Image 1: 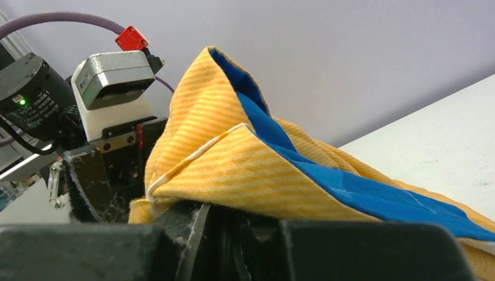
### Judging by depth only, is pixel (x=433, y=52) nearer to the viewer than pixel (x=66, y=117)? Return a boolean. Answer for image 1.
false

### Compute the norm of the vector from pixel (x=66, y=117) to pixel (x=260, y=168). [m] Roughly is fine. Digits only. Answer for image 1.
0.23

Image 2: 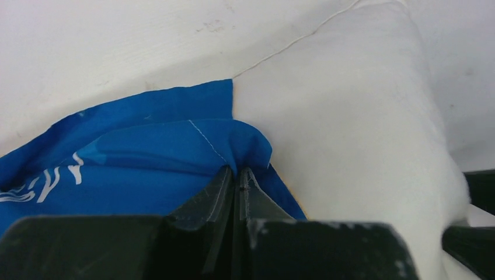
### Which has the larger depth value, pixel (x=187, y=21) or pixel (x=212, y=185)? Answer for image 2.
pixel (x=187, y=21)

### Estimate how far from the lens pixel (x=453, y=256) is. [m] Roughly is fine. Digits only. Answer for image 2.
0.17

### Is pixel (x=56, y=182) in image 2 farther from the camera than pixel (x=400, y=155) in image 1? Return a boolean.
false

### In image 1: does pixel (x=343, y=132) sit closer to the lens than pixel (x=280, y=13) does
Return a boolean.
false

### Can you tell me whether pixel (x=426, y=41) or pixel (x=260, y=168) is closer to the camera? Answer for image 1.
pixel (x=260, y=168)

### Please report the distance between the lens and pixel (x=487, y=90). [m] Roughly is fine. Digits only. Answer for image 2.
0.36

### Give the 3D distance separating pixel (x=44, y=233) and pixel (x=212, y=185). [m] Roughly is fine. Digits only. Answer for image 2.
0.08

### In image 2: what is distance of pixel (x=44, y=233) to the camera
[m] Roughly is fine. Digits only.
0.03

